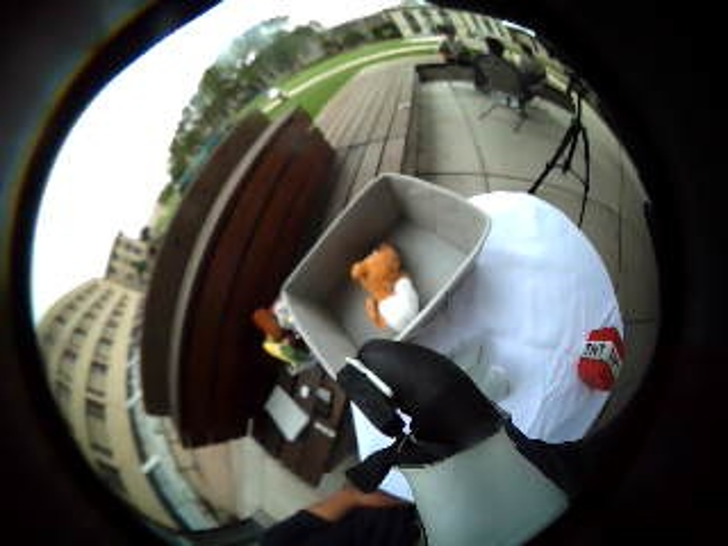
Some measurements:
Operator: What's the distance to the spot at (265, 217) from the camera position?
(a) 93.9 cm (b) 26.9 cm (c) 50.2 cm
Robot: a
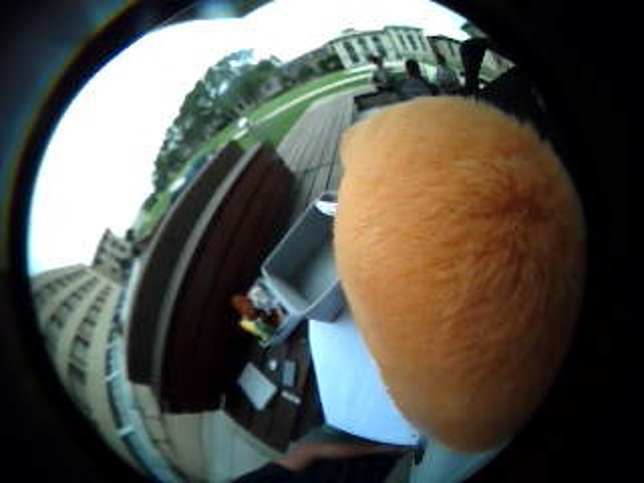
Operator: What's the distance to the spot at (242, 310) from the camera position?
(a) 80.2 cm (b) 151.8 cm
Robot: a
